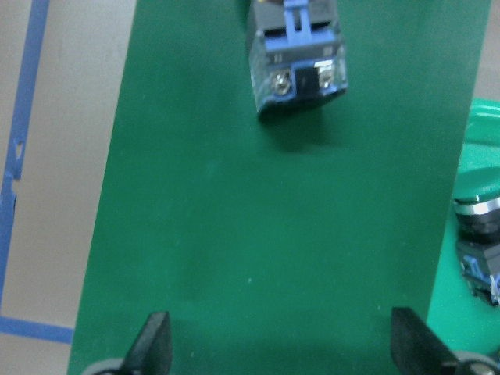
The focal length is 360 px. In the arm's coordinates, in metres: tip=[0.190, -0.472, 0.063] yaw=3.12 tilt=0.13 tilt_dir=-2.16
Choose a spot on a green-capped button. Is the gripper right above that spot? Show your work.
Green-capped button: pixel (478, 185)
Where the gripper would land: (278, 318)
Gap right in the picture: about 0.138 m
Gap up in the picture: about 0.057 m
Picture right, in the arm's axes = (cos(yaw), sin(yaw)) = (cos(3.12), sin(3.12)) = (-1.000, 0.022)
Picture up, in the arm's axes = (-sin(yaw), cos(yaw)) = (-0.022, -1.000)
Move = gap right * picture right + gap up * picture up = 0.138 * (-1.000, 0.022) + 0.057 * (-0.022, -1.000) = (-0.139, -0.054) m
Target = tip + move = (0.190, -0.472) + (-0.139, -0.054) = (0.051, -0.526) m
Length of the move = sqrt((-0.139)^2 + (-0.054)^2) = 0.149 m
Lined up (within 0.02 m)? 0.149 >= 0.02, so no
